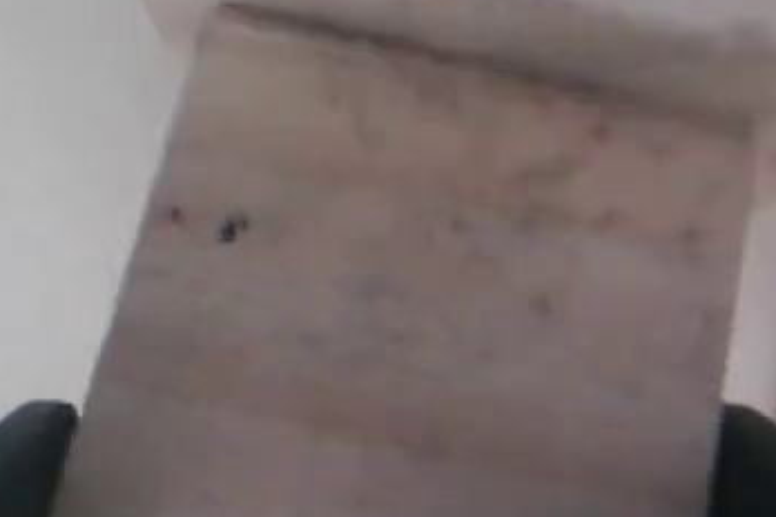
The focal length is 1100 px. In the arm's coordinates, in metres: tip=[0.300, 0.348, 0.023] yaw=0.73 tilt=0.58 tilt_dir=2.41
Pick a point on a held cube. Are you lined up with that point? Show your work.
Held cube: pixel (431, 333)
Spot straight below the gripper: (377, 467)
Offset right in the picture ≈ 0.005 m
Offset up in the picture ≈ 0.013 m
Picture right, in the arm's axes = (cos(yaw), sin(yaw)) = (cos(0.73), sin(0.73)) = (0.745, 0.667)
Picture up, in the arm's axes = (-sin(yaw), cos(yaw)) = (-0.667, 0.745)
Move = offset right × picture right + offset up × picture up = 0.005 × (0.745, 0.667) + 0.013 × (-0.667, 0.745) = (-0.005, 0.013) m
Goal = tip + move = (0.300, 0.348) + (-0.005, 0.013) = (0.295, 0.361) m
Distance to move = √((-0.005)² + 0.013²) = 0.014 m
Lined up (within 0.02 m)? 0.014 < 0.02, so yes
